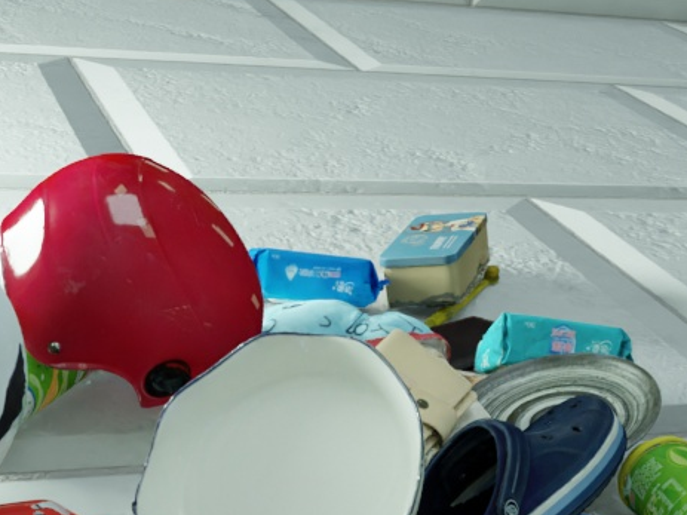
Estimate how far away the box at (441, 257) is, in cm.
144.5
